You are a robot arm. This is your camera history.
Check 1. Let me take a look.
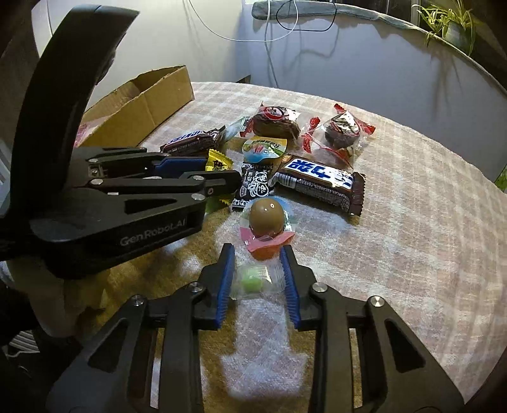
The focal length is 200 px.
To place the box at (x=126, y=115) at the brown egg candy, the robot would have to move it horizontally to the right in the image.
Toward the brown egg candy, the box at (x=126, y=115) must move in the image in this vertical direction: down.
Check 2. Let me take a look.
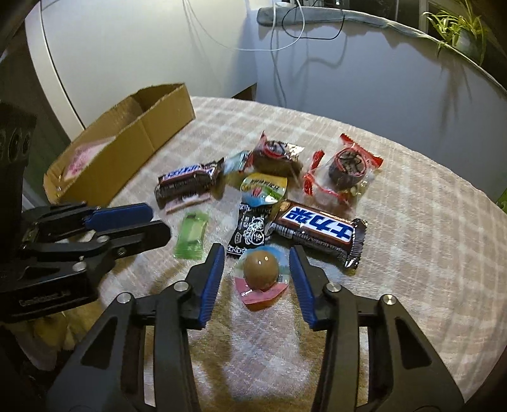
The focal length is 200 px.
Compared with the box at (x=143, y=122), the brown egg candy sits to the right in the photo.
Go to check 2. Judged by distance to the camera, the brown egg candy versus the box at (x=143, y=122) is closer.
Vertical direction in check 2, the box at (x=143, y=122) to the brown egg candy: down.
